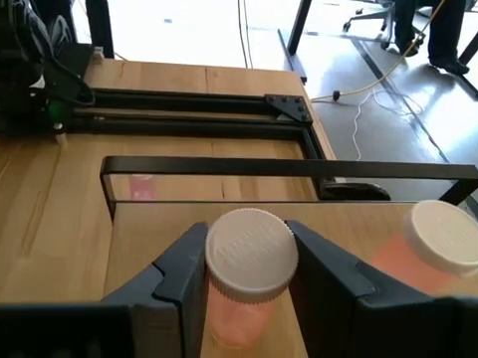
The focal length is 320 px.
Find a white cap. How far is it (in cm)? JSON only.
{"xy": [250, 244], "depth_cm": 8.8}
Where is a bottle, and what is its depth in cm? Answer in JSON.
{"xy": [436, 254], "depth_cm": 10.3}
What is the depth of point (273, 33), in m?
2.53
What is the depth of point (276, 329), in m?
0.14
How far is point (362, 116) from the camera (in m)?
1.99
